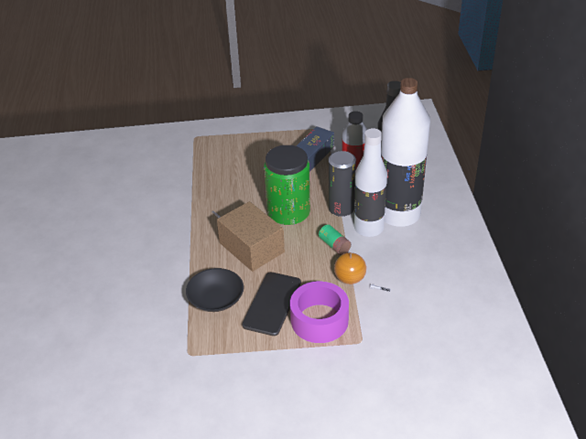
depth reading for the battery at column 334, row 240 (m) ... 1.6
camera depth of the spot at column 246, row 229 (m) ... 1.6
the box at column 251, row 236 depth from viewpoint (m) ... 1.6
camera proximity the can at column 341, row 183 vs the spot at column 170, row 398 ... spot at column 170, row 398
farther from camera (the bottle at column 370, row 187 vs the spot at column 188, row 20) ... spot at column 188, row 20
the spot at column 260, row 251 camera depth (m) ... 1.6
